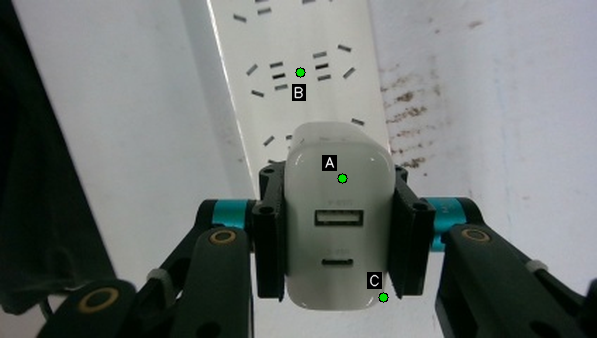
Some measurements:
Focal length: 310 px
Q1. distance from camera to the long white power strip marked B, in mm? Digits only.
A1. 175

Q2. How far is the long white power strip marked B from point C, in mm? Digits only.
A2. 181

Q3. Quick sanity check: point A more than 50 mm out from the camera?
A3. yes

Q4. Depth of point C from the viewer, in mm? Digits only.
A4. 238

